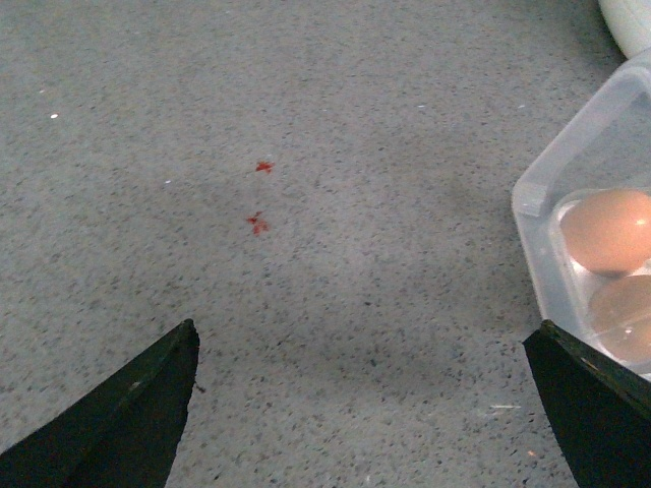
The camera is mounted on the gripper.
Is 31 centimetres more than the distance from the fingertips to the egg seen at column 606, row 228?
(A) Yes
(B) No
A
